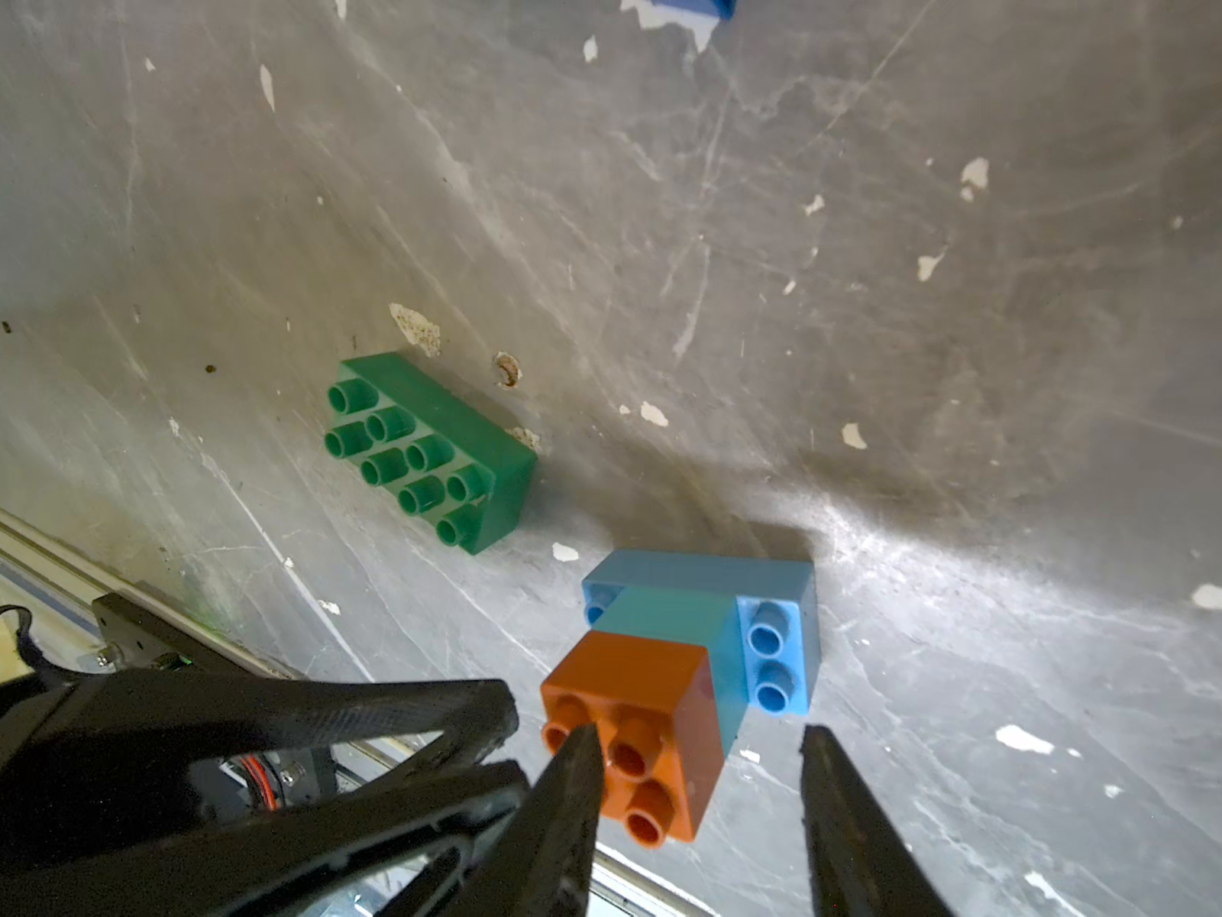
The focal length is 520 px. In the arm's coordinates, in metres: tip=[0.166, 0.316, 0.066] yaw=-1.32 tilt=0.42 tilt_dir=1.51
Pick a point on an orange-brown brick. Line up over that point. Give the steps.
Orange-brown brick: pixel (640, 714)
Going straight down, the gripper lands at: (724, 691)
Offset right in the picture ≈ -0.013 m
Offset up in the picture ≈ 0.002 m
Picture right, in the arm's axes = (cos(yaw), sin(yaw)) = (cos(-1.32), sin(-1.32)) = (0.248, -0.969)
Picture up, in the arm's axes = (-sin(yaw), cos(yaw)) = (0.969, 0.248)
Move = offset right · picture right + offset up · picture up = -0.013 · (0.248, -0.969) + 0.002 · (0.969, 0.248) = (-0.001, 0.013) m
Target = tip + move = (0.166, 0.316) + (-0.001, 0.013) = (0.165, 0.329) m
Distance to move = √((-0.001)² + 0.013²) = 0.013 m
Lined up before moving (within 0.02 m)? 0.013 < 0.02, so yes
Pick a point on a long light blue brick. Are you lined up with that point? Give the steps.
Long light blue brick: pixel (774, 627)
Going straight down, the gripper lands at: (724, 691)
Offset right in the picture ≈ 0.005 m
Offset up in the picture ≈ 0.004 m
Picture right, in the arm's axes = (cos(yaw), sin(yaw)) = (cos(-1.32), sin(-1.32)) = (0.248, -0.969)
Picture up, in the arm's axes = (-sin(yaw), cos(yaw)) = (0.969, 0.248)
Move = offset right · picture right + offset up · picture up = 0.005 · (0.248, -0.969) + 0.004 · (0.969, 0.248) = (0.005, -0.004) m
Target = tip + move = (0.166, 0.316) + (0.005, -0.004) = (0.171, 0.312) m
Distance to move = √(0.005² + (-0.004)²) = 0.006 m
Lined up (within 0.02 m)? 0.006 < 0.02, so yes
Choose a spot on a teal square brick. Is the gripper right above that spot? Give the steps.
Teal square brick: pixel (680, 614)
Going straight down, the gripper lands at: (724, 691)
Offset right in the picture ≈ -0.016 m
Offset up in the picture ≈ 0.004 m
Picture right, in the arm's axes = (cos(yaw), sin(yaw)) = (cos(-1.32), sin(-1.32)) = (0.248, -0.969)
Picture up, in the arm's axes = (-sin(yaw), cos(yaw)) = (0.969, 0.248)
Move = offset right · picture right + offset up · picture up = -0.016 · (0.248, -0.969) + 0.004 · (0.969, 0.248) = (0.000, 0.016) m
Target = tip + move = (0.166, 0.316) + (0.000, 0.016) = (0.166, 0.332) m
Distance to move = √(0.000² + 0.016²) = 0.016 m
Lined up (within 0.02 m)? 0.016 < 0.02, so yes
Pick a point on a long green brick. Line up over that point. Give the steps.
Long green brick: pixel (433, 453)
Going straight down, the gripper lands at: (724, 691)
Offset right in the picture ≈ -0.103 m
Offset up in the picture ≈ 0.028 m
Picture right, in the arm's axes = (cos(yaw), sin(yaw)) = (cos(-1.32), sin(-1.32)) = (0.248, -0.969)
Picture up, in the arm's axes = (-sin(yaw), cos(yaw)) = (0.969, 0.248)
Move = offset right · picture right + offset up · picture up = -0.103 · (0.248, -0.969) + 0.028 · (0.969, 0.248) = (0.002, 0.107) m
Target = tip + move = (0.166, 0.316) + (0.002, 0.107) = (0.168, 0.423) m
Distance to move = √(0.002² + 0.107²) = 0.107 m
Lined up before moving (within 0.02 m)? 0.107 ≥ 0.02, so no
